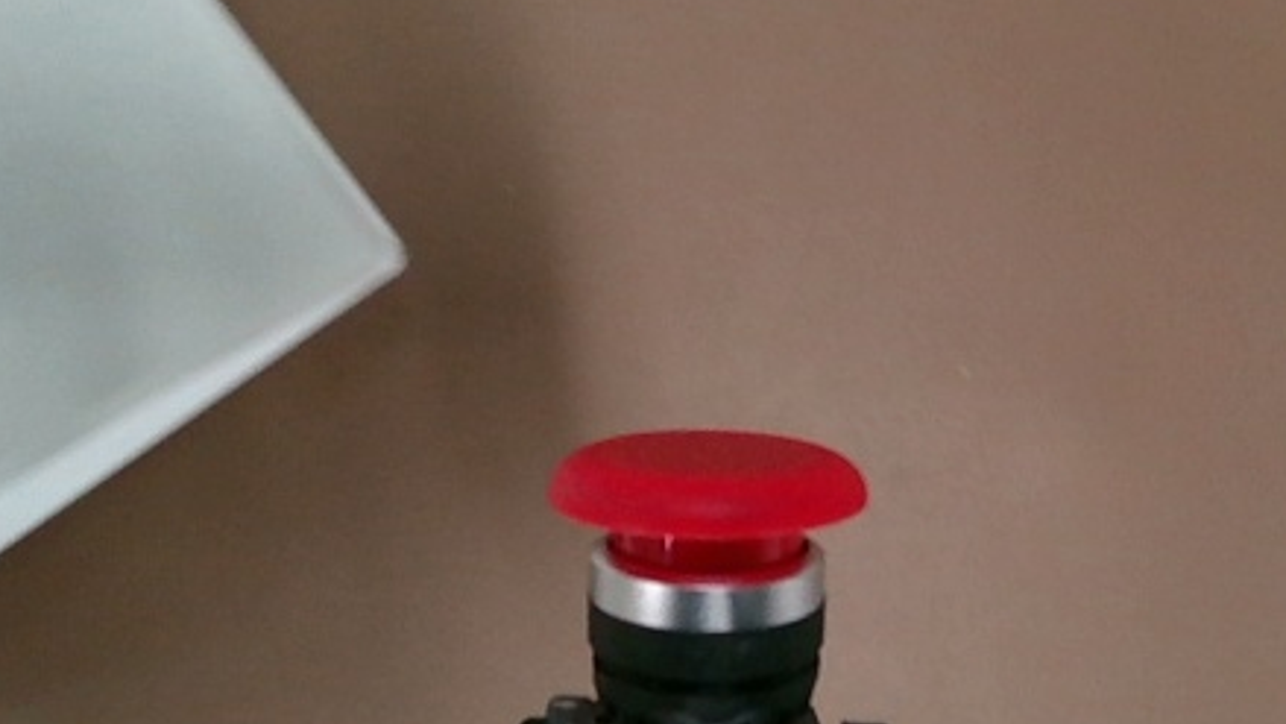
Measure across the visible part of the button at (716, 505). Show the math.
True size: about 3.7 cm
Opposite edges: (555, 505), (862, 505)
Size in the image = 862 - 555 = 307 px
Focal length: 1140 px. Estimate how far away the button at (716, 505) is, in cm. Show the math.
Distance from the camera = focal length * true size / size in the image = 1140 * 3.7 / 307 = 13.7 cm
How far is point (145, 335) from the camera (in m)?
0.223
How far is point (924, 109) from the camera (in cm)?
39.1
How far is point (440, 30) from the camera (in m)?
0.368
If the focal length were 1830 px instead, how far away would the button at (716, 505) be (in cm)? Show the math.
Distance from the camera = focal length * true size / size in the image = 1830 * 3.7 / 307 = 22.1 cm
